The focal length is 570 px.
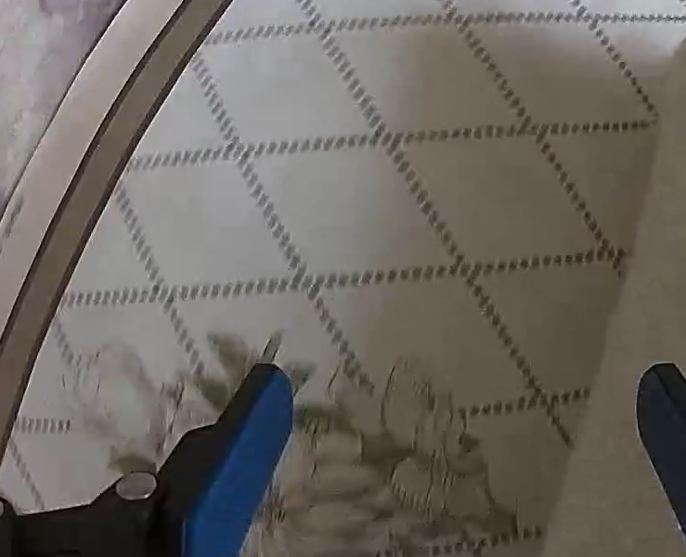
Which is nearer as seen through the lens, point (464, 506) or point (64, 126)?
point (464, 506)

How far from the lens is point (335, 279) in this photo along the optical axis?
9.05 inches

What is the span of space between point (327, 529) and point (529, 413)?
0.096m

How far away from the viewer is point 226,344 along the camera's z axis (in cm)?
23.3

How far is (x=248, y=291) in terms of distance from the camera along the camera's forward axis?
0.234 metres

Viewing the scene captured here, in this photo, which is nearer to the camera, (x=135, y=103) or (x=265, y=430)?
(x=265, y=430)

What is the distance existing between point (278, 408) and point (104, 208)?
0.180 metres

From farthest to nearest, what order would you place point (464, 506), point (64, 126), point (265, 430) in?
point (64, 126)
point (464, 506)
point (265, 430)

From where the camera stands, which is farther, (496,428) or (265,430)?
(496,428)

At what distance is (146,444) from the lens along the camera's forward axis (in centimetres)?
23.4

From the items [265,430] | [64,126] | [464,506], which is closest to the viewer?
[265,430]

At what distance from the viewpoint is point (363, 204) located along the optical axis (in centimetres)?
23.1

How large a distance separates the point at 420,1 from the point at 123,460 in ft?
0.811

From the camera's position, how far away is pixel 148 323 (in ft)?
0.781

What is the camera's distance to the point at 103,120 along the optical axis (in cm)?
25.1

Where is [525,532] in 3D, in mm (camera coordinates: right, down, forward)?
(70, 107, 211)

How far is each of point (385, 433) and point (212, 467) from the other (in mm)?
148

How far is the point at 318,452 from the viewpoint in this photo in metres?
0.225

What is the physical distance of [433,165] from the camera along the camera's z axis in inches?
9.03

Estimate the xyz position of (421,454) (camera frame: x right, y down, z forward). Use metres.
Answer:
(0.029, 0.071, 0.220)

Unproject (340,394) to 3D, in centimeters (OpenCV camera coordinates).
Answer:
(-0.2, 4.6, 22.6)

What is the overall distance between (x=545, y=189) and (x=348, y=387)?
114 millimetres

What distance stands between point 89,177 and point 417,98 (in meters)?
0.157
